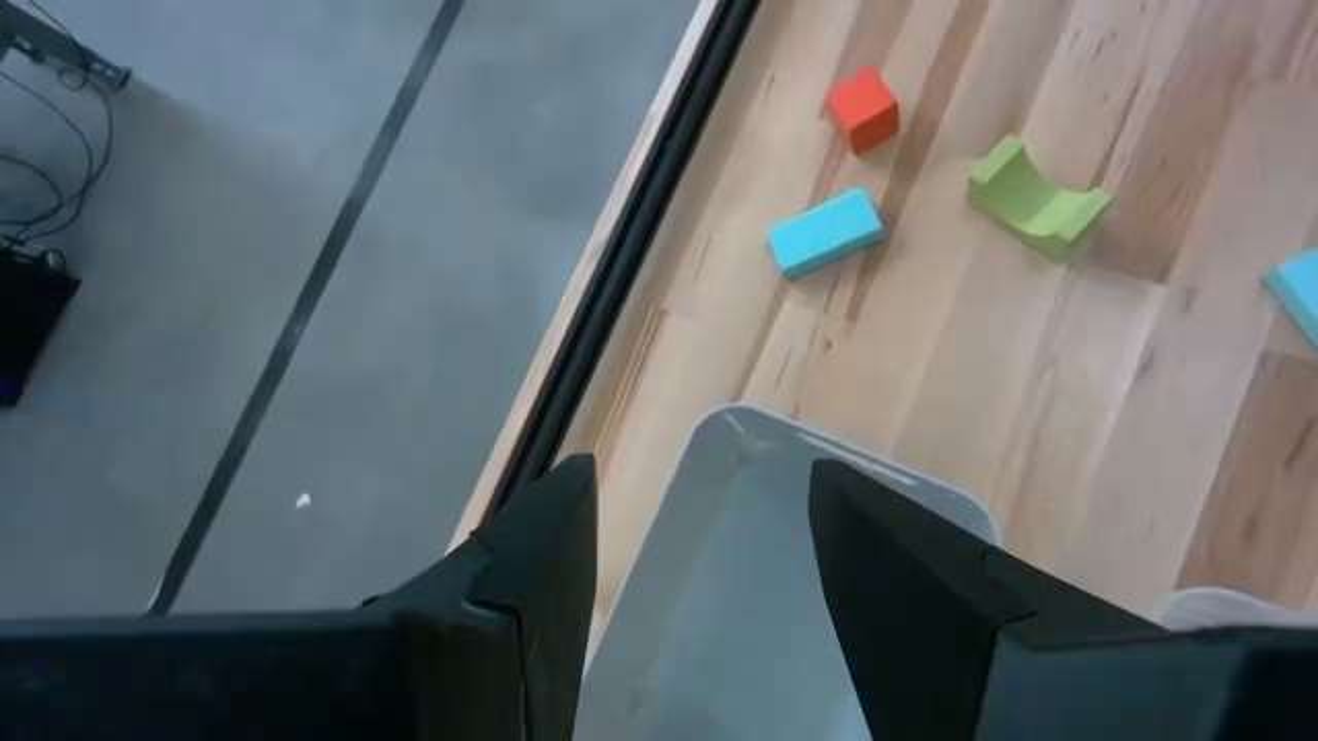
Can you estimate how wide the cyan block seen at x=835, y=229 actually is? (Unit: mm) A rough figure will do.
Answer: 32
camera to the cyan block seen at x=835, y=229 distance pls
(Unit: mm) A rough figure will do.
Answer: 378
Measure how far the lime green block seen at x=1041, y=213 and the cyan block seen at x=835, y=229 are from each other. (Unit: mm) A rough figure will do.
Answer: 105
Guess the length of the cyan block seen at x=835, y=229. (Unit: mm) A rough figure will do.
Answer: 60
Camera distance of the lime green block seen at x=1041, y=213? (Unit: mm) A rough figure will do.
Answer: 345
